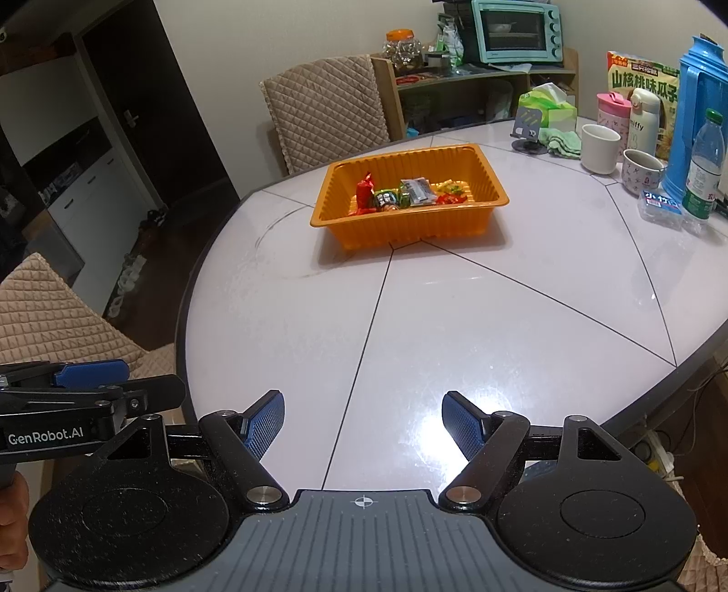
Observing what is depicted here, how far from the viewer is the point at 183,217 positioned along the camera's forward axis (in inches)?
102.49

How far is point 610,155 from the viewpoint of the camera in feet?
1.56

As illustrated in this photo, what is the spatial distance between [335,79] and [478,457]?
138.5 centimetres

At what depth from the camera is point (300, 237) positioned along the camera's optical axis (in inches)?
22.63

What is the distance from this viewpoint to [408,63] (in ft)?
3.56

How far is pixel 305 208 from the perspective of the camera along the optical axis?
2.104 feet

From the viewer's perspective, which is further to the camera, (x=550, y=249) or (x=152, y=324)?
(x=152, y=324)

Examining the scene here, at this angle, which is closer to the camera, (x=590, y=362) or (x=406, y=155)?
(x=590, y=362)

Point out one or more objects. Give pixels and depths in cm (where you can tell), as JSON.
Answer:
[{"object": "tissue pack", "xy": [548, 106], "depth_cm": 60.7}, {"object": "water bottle", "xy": [702, 164]}]

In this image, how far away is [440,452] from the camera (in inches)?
11.68

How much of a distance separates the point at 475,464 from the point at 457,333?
32.3 centimetres

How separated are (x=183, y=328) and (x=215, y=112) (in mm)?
1239

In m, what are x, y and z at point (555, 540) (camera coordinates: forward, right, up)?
(0.040, 0.031, -0.037)

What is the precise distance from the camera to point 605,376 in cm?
29.4

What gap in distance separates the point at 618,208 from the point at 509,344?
371 mm

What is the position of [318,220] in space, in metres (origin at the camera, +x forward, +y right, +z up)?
(0.466, -0.064, 0.134)

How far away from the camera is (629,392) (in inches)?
10.77

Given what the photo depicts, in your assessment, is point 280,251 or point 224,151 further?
point 224,151
